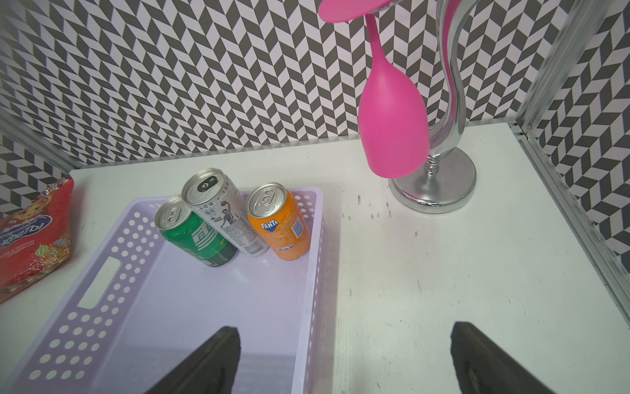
Input: Range to point (441, 186) in centimetres?
Output: Approximately 37.0 cm.
Input: I'd like the distance from the camera to point (146, 46). Answer in centimetres.
Output: Approximately 39.7 cm.
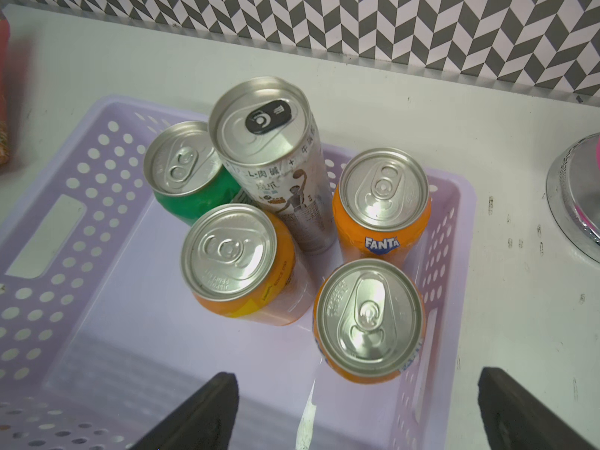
Input: Range to point (486, 261) in centimetres?
Output: Approximately 22.7 cm.
Input: I'd like the distance from the camera to point (245, 125). Answer in centimetres.
Output: Approximately 14.1 cm.
